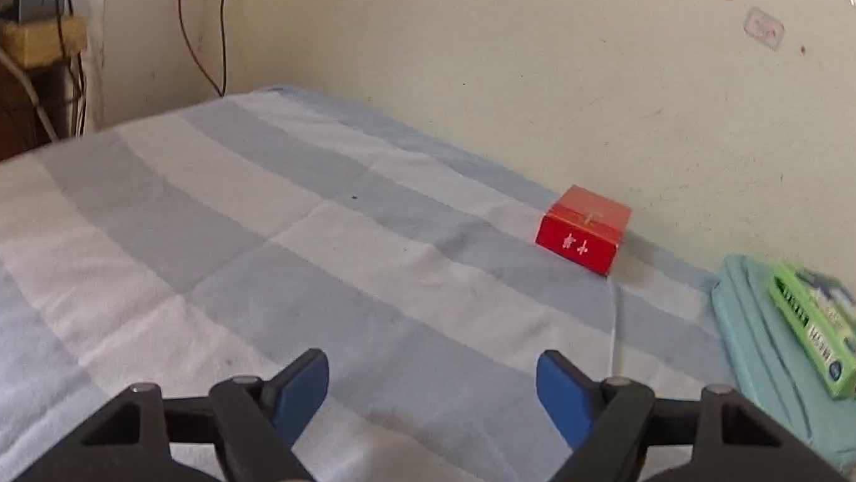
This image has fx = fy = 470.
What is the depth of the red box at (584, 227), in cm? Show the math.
True size ≈ 5.6 cm
Edge pixels: (546, 210), (621, 244)
Apparent size = √((621 - 546)² + (244 - 210)²) = 82 px
Distance from the camera = focal length × true size / apparent size = 470 × 5.6 / 82 = 32.1 cm
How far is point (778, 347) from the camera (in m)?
0.240
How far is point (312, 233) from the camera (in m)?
0.256
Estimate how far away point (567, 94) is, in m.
0.373
